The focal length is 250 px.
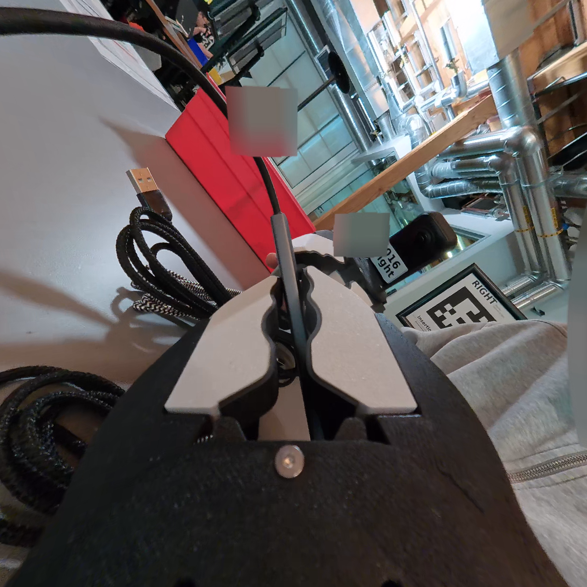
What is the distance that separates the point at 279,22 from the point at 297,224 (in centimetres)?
132.4

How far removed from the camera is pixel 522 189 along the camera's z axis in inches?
86.30

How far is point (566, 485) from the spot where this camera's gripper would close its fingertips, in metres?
0.316

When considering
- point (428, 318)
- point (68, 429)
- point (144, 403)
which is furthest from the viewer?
point (428, 318)

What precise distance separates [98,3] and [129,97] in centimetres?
35.4

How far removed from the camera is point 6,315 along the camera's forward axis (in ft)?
0.309

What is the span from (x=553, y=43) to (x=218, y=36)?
3.187m

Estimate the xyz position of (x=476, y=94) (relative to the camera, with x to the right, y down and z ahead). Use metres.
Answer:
(1.854, -2.015, 2.495)

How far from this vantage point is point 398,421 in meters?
0.061

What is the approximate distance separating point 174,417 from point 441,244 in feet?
0.803

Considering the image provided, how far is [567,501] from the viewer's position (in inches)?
8.38

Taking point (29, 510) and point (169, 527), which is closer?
point (169, 527)

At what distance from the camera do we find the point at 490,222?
3107mm

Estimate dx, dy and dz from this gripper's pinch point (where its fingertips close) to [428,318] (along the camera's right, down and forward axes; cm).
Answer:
(47.9, 9.7, 72.6)

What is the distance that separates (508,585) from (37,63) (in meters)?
0.372

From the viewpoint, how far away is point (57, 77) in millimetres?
216

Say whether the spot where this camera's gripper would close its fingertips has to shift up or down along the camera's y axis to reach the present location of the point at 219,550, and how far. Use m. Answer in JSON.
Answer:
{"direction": "down", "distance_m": 0.051}

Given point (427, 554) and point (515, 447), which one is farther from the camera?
point (515, 447)

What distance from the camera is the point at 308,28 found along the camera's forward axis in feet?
16.168

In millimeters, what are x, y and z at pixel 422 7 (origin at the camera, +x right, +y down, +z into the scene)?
(1508, -3358, 2888)

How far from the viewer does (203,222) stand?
0.308m

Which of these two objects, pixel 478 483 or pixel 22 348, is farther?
pixel 22 348

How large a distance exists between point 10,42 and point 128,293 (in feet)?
0.746

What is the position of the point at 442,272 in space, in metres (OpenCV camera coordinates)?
(1.762, -0.243, 2.905)

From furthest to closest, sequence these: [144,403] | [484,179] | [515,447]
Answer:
[484,179] → [515,447] → [144,403]

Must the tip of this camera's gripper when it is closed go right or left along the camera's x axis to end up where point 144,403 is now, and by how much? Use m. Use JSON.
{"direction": "left", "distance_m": 0.038}

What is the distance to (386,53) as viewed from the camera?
363.0 centimetres
